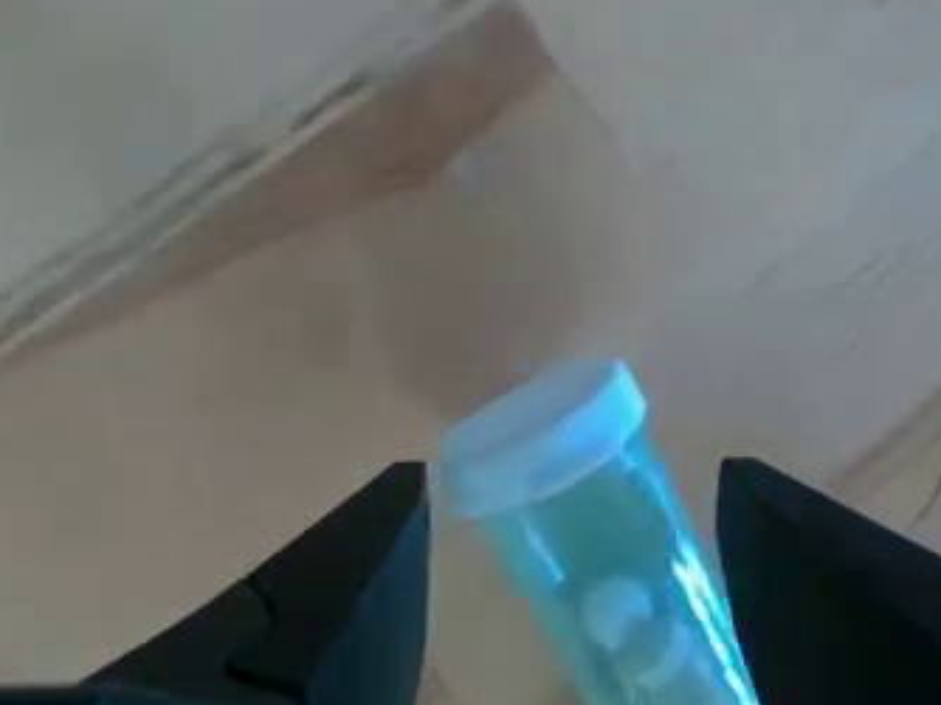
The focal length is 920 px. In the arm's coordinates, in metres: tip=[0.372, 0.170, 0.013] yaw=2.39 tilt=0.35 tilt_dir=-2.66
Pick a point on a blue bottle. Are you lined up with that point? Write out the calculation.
Blue bottle: pixel (604, 593)
Where the gripper would land: (579, 480)
Error right in the picture ≈ 0.005 m
Error up in the picture ≈ -0.016 m
Picture right, in the arm's axes = (cos(yaw), sin(yaw)) = (cos(2.39), sin(2.39)) = (-0.731, 0.683)
Picture up, in the arm's axes = (-sin(yaw), cos(yaw)) = (-0.683, -0.731)
Move = error right × picture right + error up × picture up = 0.005 × (-0.731, 0.683) + (-0.016) × (-0.683, -0.731) = (0.007, 0.015) m
New position = tip + move = (0.372, 0.170) + (0.007, 0.015) = (0.379, 0.185) m
Length of the move = √(0.007² + 0.015²) = 0.017 m
Lined up (within 0.02 m)? 0.017 < 0.02, so yes
